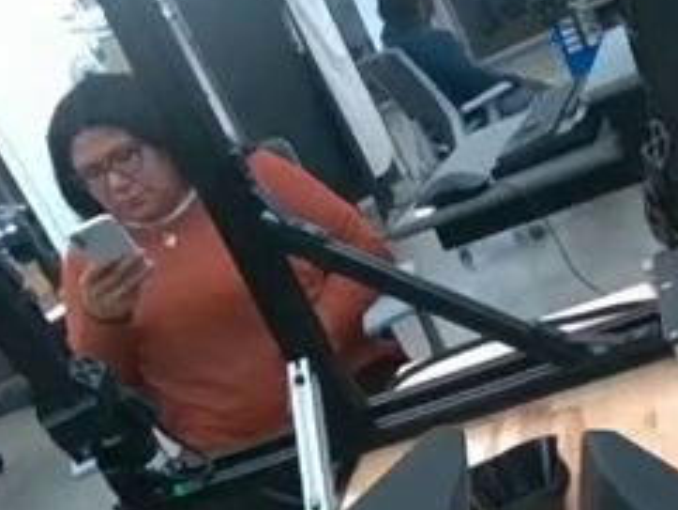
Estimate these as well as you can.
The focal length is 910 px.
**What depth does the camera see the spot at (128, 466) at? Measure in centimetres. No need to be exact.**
About 90 centimeters.

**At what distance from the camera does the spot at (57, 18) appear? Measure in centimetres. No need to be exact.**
I'd say 439 centimeters.

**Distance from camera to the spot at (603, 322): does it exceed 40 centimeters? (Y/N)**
Y.

